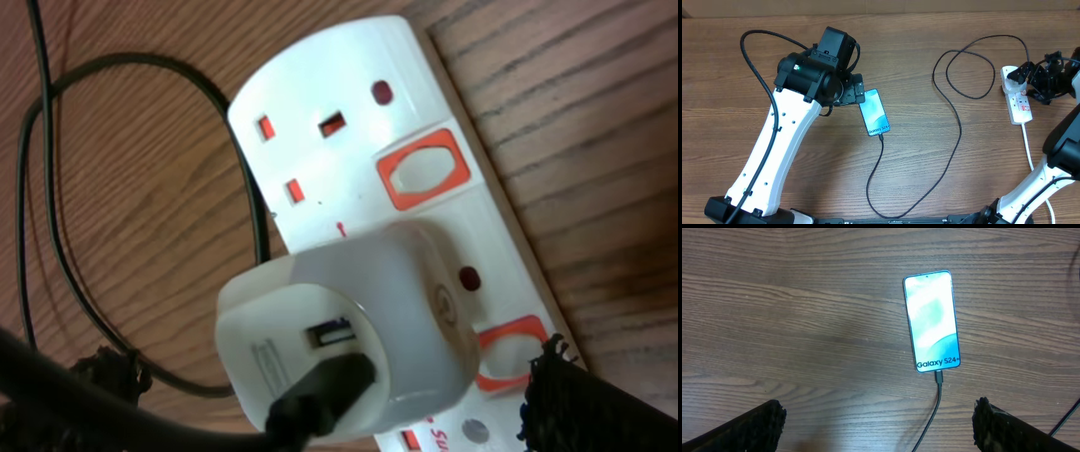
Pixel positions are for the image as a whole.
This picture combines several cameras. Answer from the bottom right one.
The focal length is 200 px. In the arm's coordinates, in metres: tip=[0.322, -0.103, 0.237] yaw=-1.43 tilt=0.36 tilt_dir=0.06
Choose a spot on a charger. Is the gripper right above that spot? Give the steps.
Charger: pixel (939, 381)
Spot straight below the gripper: (876, 346)
Gap right in the picture ≈ 0.105 m
Gap up in the picture ≈ -0.057 m
Picture right, in the arm's axes = (cos(yaw), sin(yaw)) = (cos(-1.43), sin(-1.43)) = (0.140, -0.990)
Picture up, in the arm's axes = (-sin(yaw), cos(yaw)) = (0.990, 0.140)
Move = gap right × picture right + gap up × picture up = 0.105 × (0.140, -0.990) + (-0.057) × (0.990, 0.140) = (-0.042, -0.112) m
New position = tip + move = (0.322, -0.103) + (-0.042, -0.112) = (0.280, -0.215) m
Distance to move = √((-0.042)² + (-0.112)²) = 0.120 m
Lined up (within 0.02 m)? 0.120 ≥ 0.02, so no
